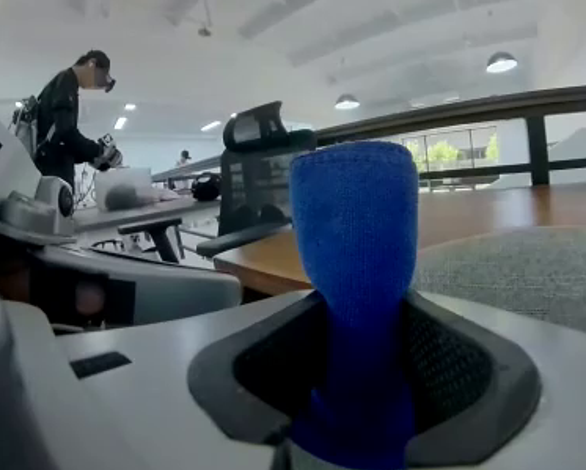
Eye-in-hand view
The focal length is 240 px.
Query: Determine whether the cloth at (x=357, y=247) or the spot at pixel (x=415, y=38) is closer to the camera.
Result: The cloth at (x=357, y=247) sits closer.
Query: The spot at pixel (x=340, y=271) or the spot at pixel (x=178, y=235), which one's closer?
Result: The nearer one is the spot at pixel (x=340, y=271).
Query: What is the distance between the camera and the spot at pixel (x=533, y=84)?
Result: Estimated at 2.64 meters.
